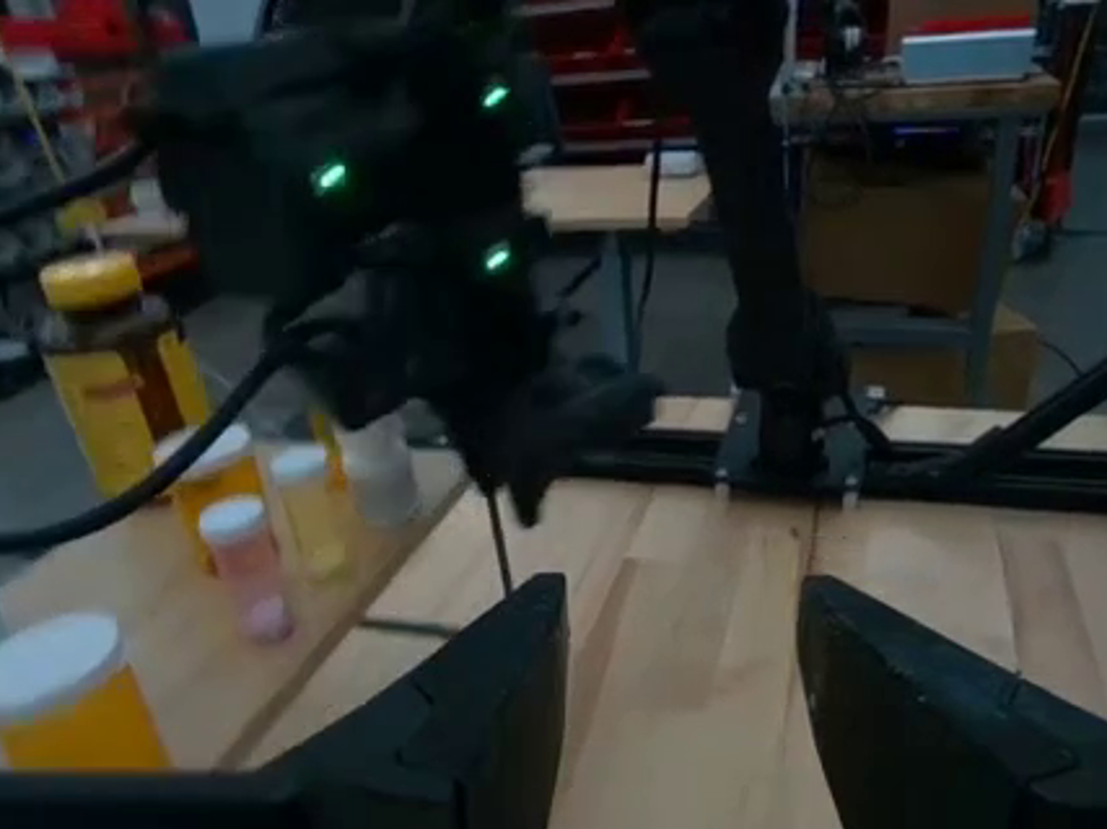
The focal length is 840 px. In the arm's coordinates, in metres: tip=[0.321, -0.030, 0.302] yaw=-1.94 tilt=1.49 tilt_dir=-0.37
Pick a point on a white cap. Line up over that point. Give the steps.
White cap: at (58, 659)
Spot straight below the gripper: below the picture
Offset right in the picture ≈ -0.194 m
Offset up in the picture ≈ 0.125 m
Picture right, in the arm's axes = (cos(yaw), sin(yaw)) = (cos(-1.94), sin(-1.94)) = (-0.361, -0.933)
Picture up, in the arm's axes = (-sin(yaw), cos(yaw)) = (0.933, -0.361)
Move = offset right · picture right + offset up · picture up = -0.194 · (-0.361, -0.933) + 0.125 · (0.933, -0.361) = (0.187, 0.136) m
Goal = tip + move = (0.321, -0.030) + (0.187, 0.136) = (0.508, 0.106) m
Distance to move = √(0.187² + 0.136²) = 0.231 m
Lined up before the move (within 0.02 m)? 0.231 ≥ 0.02, so no
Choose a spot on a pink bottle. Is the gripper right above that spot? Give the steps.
Pink bottle: at (237, 532)
Spot straight below the gripper: below the picture
Offset right in the picture ≈ -0.174 m
Offset up in the picture ≈ 0.215 m
Picture right, in the arm's axes = (cos(yaw), sin(yaw)) = (cos(-1.94), sin(-1.94)) = (-0.361, -0.933)
Picture up, in the arm's axes = (-sin(yaw), cos(yaw)) = (0.933, -0.361)
Move = offset right · picture right + offset up · picture up = -0.174 · (-0.361, -0.933) + 0.215 · (0.933, -0.361) = (0.263, 0.085) m
Goal = tip + move = (0.321, -0.030) + (0.263, 0.085) = (0.584, 0.055) m
Distance to move = √(0.263² + 0.085²) = 0.276 m
Lined up (within 0.02 m)? 0.276 ≥ 0.02, so no
